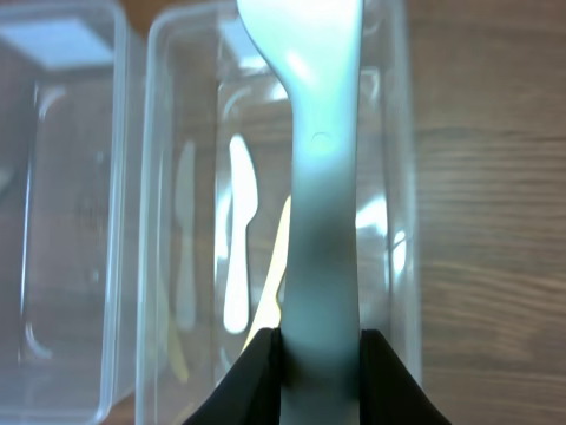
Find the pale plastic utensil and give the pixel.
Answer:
[322,177]

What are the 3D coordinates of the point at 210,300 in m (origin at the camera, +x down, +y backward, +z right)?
(0.081, -0.363, -0.066)

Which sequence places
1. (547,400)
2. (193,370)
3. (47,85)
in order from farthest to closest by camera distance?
1. (47,85)
2. (193,370)
3. (547,400)

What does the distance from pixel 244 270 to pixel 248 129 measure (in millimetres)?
134

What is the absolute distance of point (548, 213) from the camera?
299mm

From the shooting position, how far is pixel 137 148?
0.40 meters

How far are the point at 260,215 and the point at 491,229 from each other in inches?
7.99

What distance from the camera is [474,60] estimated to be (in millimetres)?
326

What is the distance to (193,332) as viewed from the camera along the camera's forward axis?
1.192 feet

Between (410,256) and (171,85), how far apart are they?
28.4 cm

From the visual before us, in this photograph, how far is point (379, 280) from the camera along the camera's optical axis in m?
0.33

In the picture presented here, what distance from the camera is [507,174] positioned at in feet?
1.02

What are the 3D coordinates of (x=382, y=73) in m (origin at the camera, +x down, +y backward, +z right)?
(-0.128, -0.345, 0.092)

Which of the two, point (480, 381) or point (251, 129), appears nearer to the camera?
point (480, 381)

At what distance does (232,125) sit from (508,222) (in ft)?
0.87

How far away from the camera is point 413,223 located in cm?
32.5

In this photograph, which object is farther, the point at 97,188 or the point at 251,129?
the point at 97,188

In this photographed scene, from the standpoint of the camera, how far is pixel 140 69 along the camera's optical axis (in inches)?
12.47
